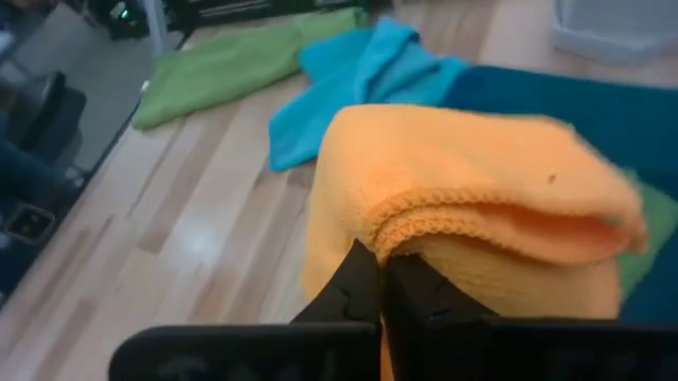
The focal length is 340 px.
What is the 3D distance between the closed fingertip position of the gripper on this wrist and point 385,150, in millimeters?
32

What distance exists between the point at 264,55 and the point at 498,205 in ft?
1.48

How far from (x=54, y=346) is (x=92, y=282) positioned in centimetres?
7.5

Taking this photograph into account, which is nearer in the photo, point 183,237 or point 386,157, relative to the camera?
point 386,157

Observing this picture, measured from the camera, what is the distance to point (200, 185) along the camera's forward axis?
0.42m

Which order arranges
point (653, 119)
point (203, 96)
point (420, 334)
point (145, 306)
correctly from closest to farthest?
1. point (420, 334)
2. point (653, 119)
3. point (145, 306)
4. point (203, 96)

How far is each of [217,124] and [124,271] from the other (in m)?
0.22

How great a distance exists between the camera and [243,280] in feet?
1.09

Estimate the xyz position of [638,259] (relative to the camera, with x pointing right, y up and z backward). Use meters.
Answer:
(0.184, -0.042, -0.211)

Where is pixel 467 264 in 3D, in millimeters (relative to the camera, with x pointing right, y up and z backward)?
(37, -21, -100)

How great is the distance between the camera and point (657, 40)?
26.6cm

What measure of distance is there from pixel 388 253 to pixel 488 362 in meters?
0.05

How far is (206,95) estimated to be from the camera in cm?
49.1

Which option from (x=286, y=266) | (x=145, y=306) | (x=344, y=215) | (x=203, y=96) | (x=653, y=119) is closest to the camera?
(x=344, y=215)

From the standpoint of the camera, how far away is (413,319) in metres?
0.07

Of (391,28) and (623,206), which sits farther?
(391,28)

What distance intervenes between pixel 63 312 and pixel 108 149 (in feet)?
0.86

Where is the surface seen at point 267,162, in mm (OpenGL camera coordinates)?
(-85, 34, -397)

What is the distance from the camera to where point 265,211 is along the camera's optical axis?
363mm

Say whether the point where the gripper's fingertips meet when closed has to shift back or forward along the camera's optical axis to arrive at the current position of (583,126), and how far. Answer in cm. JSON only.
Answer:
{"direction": "forward", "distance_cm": 13.8}

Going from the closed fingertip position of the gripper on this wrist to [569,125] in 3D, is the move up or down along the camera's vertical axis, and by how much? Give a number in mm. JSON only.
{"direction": "up", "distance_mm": 68}

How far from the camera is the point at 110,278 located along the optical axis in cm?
40.6

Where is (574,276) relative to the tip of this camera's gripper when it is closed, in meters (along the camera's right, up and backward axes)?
(0.067, -0.010, -0.004)

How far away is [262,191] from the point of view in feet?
1.24

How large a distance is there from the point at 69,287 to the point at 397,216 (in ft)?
1.66

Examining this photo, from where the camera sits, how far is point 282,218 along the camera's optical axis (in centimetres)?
35.0

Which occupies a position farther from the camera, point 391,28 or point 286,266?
point 391,28
